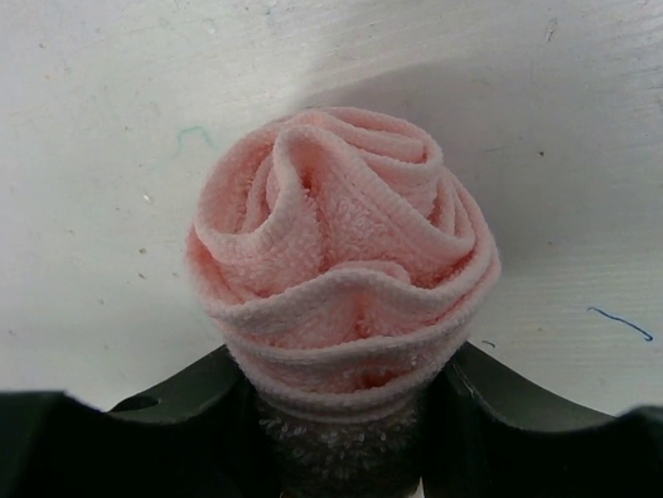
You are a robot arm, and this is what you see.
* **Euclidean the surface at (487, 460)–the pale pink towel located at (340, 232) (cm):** 4.7
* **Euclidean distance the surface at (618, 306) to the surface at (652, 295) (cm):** 1.0
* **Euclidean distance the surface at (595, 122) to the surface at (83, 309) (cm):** 23.2
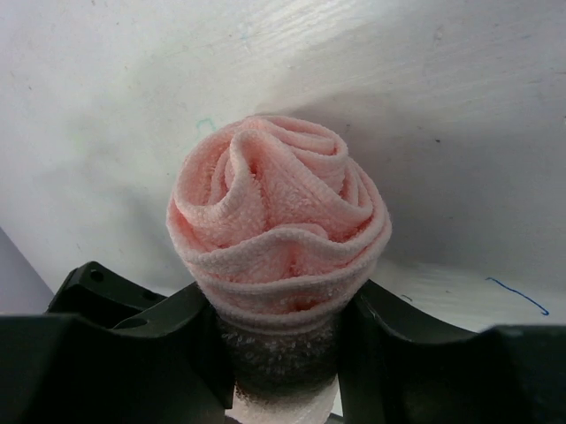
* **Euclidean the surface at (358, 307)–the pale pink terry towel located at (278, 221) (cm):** 3.1
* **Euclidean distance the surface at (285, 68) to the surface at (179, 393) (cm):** 11.1
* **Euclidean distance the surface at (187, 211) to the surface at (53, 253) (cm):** 44.2
